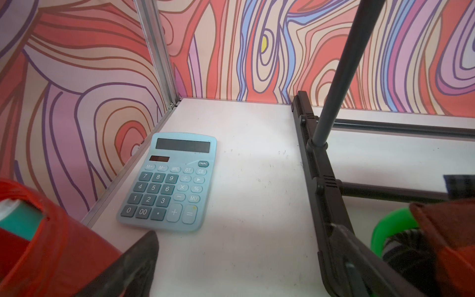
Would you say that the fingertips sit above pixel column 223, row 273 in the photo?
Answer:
yes
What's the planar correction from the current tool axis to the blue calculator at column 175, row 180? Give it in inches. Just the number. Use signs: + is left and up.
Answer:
3.9, -2.8
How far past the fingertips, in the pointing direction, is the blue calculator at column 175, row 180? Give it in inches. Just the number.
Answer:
5.7
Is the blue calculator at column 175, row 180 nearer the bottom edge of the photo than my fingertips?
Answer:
no
